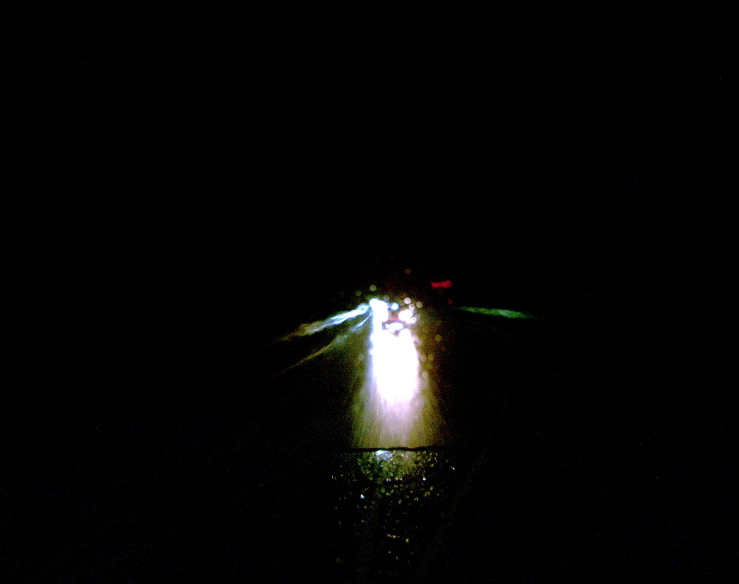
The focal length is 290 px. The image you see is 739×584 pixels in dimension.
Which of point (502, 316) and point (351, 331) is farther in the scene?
point (502, 316)

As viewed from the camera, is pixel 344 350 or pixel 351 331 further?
pixel 351 331

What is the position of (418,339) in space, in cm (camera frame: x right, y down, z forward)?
(199, 196, 1187)

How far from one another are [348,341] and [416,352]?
3.77m

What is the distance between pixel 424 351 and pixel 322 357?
3171 mm

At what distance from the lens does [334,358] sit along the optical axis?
8825 millimetres

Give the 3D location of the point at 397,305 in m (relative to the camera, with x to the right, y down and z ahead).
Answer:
(1.71, 0.80, 17.64)

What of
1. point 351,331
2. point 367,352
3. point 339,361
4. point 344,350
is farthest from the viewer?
point 351,331

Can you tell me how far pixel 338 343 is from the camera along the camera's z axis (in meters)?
11.6

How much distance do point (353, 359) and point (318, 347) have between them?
2682mm

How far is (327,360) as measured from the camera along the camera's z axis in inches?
334

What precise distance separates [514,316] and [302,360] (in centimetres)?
1185

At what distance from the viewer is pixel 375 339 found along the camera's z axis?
12.6 metres

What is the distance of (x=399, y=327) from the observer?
17.6 m

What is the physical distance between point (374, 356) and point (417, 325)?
31.6 feet

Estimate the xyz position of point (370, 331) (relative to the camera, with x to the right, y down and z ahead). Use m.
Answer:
(0.06, 2.09, 15.59)

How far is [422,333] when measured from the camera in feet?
44.8

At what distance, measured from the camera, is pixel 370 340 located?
1234cm

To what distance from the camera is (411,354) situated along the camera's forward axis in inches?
349

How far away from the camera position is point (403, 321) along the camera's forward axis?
17.6m

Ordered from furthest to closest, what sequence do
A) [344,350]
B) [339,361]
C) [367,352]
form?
[344,350] > [367,352] > [339,361]

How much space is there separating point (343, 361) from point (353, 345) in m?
2.75
